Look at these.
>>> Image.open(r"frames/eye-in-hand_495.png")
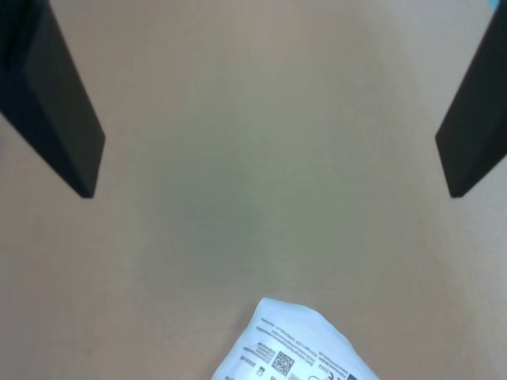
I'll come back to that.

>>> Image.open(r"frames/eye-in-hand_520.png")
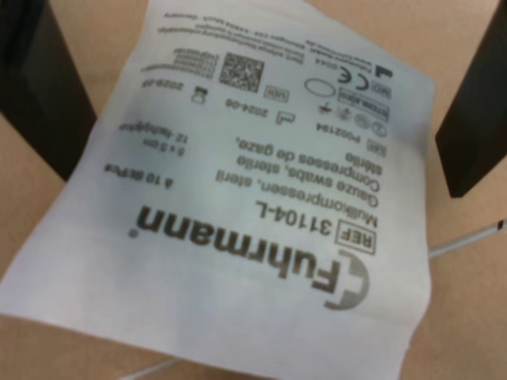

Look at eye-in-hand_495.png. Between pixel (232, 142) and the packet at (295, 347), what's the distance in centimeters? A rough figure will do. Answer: roughly 15 cm
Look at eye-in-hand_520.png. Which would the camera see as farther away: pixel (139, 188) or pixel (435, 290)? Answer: Pixel (435, 290) is further.
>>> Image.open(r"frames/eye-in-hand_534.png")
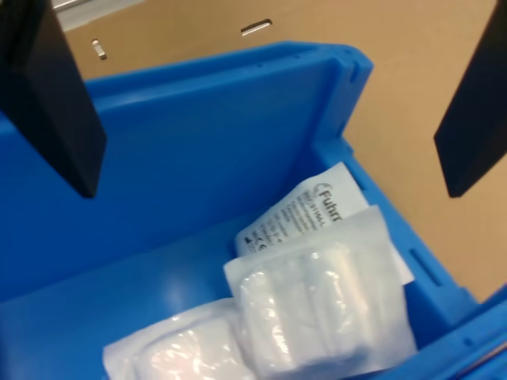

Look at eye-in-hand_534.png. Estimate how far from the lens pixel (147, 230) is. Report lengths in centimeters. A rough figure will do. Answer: Maybe 28 cm.
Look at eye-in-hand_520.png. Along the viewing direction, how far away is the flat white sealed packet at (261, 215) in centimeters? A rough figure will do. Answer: The camera is 8 cm from the flat white sealed packet at (261, 215).
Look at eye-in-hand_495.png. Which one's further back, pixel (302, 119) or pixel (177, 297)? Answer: Pixel (302, 119) is farther.
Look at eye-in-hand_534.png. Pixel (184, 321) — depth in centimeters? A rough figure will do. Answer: 26 cm, roughly.
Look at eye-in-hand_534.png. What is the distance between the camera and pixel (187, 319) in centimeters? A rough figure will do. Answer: It's roughly 26 cm from the lens.
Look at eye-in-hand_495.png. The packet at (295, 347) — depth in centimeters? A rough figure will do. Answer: Depth: 24 cm.
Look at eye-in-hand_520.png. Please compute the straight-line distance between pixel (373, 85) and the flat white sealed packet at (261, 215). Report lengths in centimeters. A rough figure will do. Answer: About 4 cm.
